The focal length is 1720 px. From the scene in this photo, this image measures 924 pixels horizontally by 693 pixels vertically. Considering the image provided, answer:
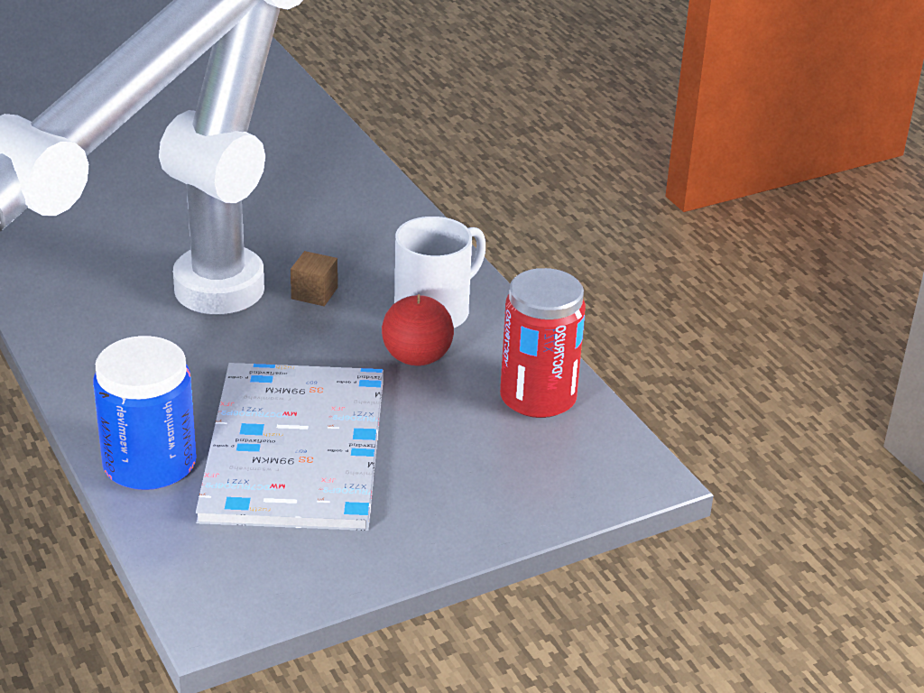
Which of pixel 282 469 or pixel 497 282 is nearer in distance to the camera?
pixel 282 469

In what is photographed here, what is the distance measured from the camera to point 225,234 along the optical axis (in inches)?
72.49

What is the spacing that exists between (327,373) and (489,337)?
0.193 meters

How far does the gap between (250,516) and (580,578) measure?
123.9 cm

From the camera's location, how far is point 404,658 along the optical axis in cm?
260.2

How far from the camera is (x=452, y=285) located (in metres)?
1.839

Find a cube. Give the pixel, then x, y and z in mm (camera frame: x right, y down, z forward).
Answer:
(314, 278), at (-161, -74, 1882)

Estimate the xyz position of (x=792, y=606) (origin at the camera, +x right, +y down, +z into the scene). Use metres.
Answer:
(0.522, 0.411, 2.723)

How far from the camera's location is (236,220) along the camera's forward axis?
1.844 meters

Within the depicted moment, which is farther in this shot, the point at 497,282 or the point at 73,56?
the point at 73,56

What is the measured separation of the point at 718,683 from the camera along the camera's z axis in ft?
8.477

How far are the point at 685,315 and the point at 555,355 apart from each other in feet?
5.608

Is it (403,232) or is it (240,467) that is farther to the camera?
(403,232)

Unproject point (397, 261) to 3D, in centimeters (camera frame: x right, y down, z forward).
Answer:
(-6.9, -9.1, 184.5)

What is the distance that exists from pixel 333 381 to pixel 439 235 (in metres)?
0.226

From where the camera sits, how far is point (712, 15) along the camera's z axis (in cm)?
342.1

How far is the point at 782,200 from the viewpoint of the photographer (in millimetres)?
3743

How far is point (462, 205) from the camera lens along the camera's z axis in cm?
367.9
